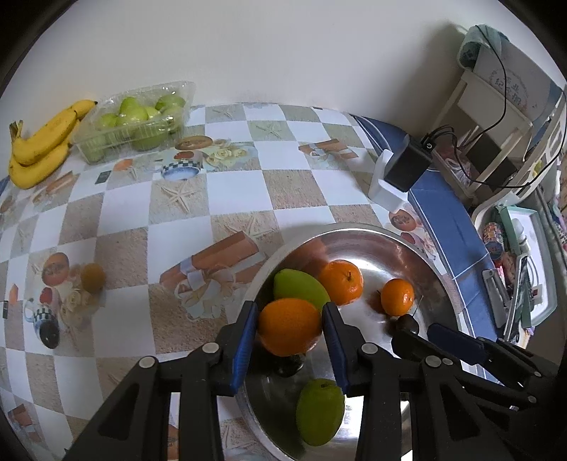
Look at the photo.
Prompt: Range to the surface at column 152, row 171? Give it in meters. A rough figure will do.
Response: 0.22 m

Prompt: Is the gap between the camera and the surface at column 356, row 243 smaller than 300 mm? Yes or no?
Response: yes

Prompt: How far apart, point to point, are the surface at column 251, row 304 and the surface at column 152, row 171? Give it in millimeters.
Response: 217 mm

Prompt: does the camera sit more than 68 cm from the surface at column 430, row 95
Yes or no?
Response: no

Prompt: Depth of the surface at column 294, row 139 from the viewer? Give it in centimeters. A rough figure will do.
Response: 30 cm

